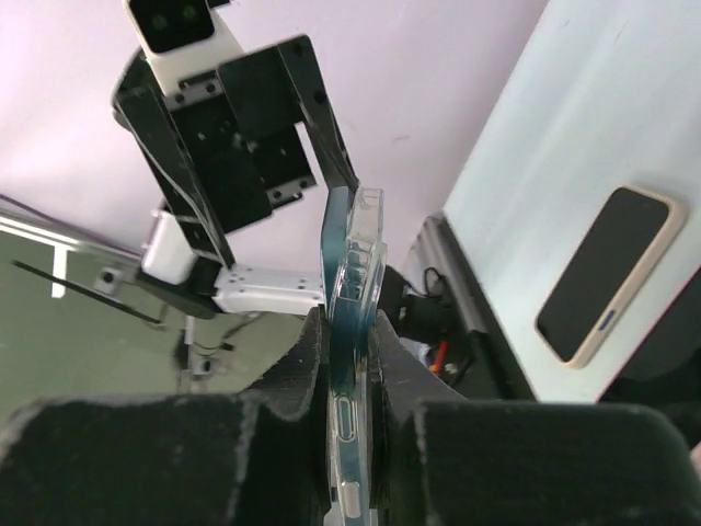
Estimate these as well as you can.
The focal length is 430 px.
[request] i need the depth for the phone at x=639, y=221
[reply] About 12.7 inches.
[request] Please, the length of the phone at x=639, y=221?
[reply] About 5.7 inches.
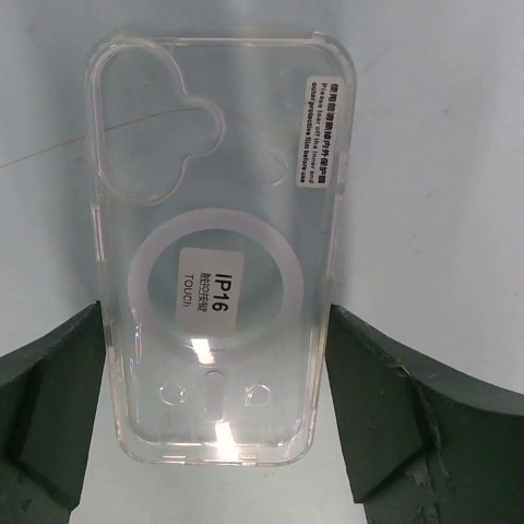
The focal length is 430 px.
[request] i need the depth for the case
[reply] About 4.9 inches.
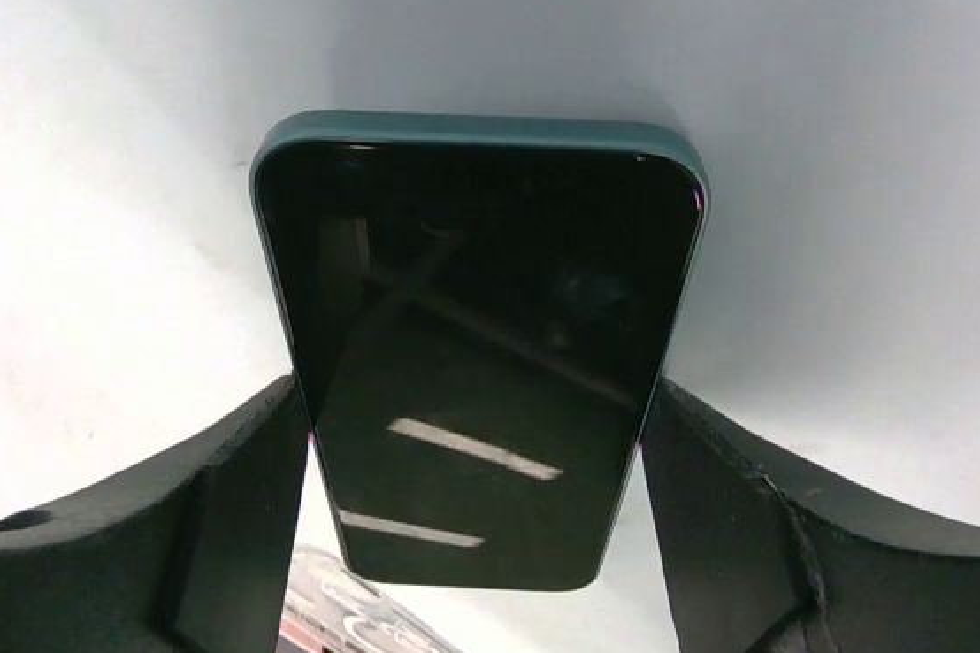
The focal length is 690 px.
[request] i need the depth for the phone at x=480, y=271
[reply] About 4.6 inches.
